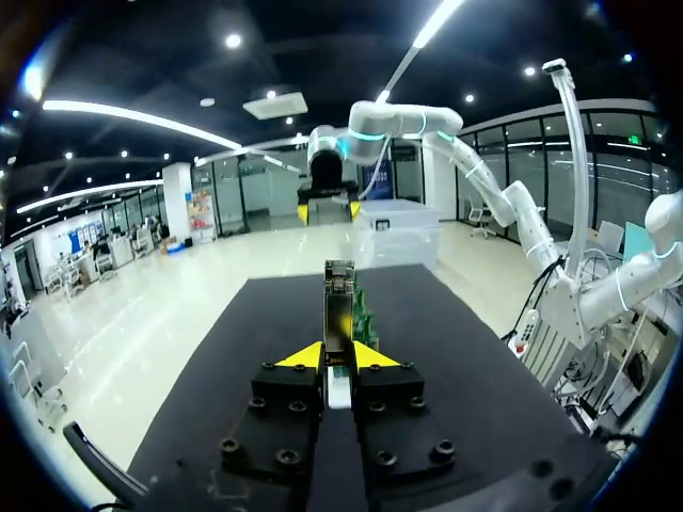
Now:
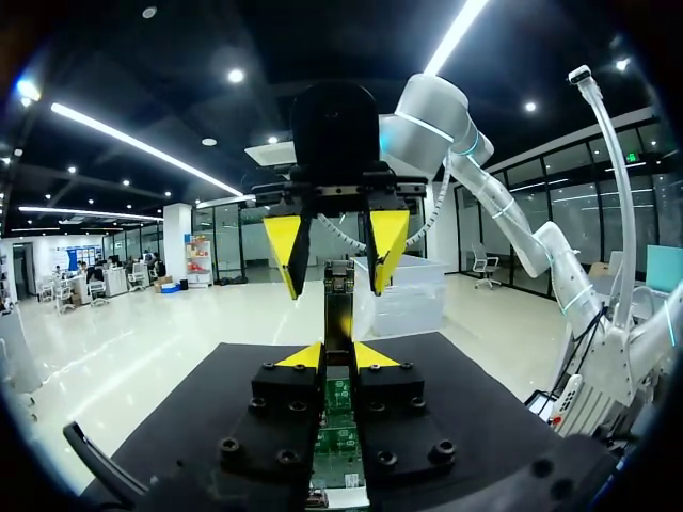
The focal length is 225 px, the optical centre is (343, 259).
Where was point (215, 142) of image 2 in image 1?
[212, 102]
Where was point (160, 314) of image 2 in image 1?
[167, 275]
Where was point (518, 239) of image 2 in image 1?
[487, 195]
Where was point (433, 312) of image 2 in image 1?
[428, 254]
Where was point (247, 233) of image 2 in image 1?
[247, 184]
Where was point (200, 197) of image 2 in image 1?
[198, 154]
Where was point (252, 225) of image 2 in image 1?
[251, 176]
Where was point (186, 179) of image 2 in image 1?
[183, 139]
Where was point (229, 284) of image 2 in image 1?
[233, 235]
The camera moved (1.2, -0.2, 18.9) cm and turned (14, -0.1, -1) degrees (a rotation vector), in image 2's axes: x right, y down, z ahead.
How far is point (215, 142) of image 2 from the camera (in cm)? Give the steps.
Match in image 1: (212, 102)
Lens distortion: too large to triangulate
Depth by eye ≈ 269.9 cm
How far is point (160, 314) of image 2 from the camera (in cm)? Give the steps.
Match in image 1: (167, 275)
Lens distortion: too large to triangulate
Depth by eye ≈ 289.0 cm
